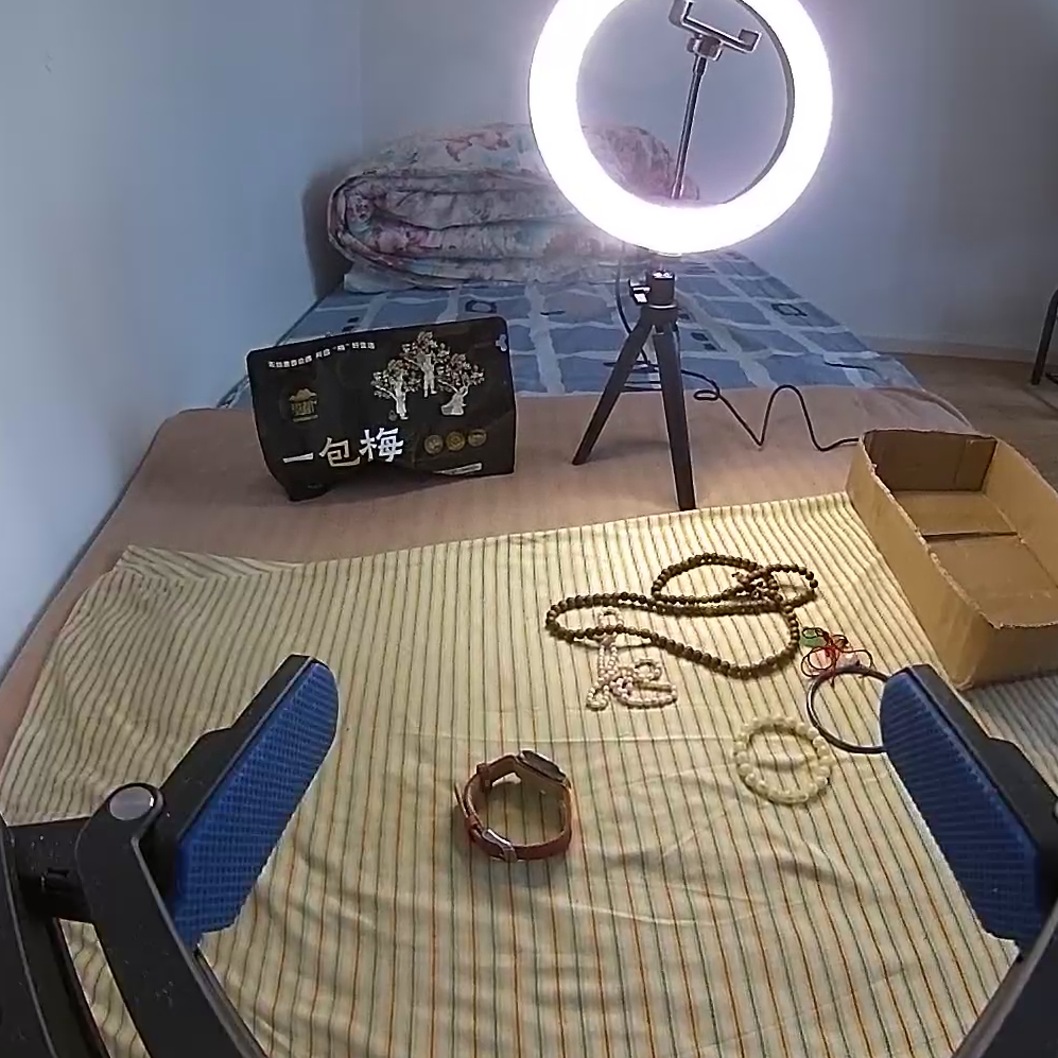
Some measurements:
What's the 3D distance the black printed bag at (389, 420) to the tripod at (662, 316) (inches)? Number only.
9.9
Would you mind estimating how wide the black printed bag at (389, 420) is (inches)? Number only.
4.7
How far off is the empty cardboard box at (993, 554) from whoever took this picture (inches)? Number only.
19.7
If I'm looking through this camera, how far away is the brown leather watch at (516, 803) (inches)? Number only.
12.4
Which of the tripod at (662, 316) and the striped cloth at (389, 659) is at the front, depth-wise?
striped cloth
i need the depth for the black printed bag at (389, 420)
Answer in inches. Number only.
21.6
